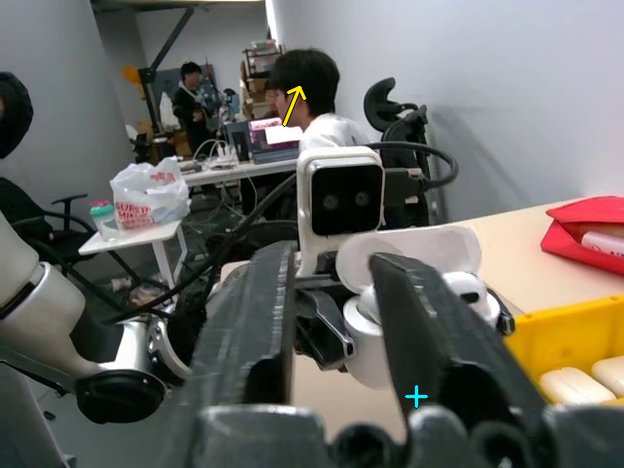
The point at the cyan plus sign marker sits 6.9 cm from the camera.
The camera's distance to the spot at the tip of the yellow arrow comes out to 122.1 cm.
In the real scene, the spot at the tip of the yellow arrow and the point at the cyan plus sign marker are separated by 125.5 cm, point to point.
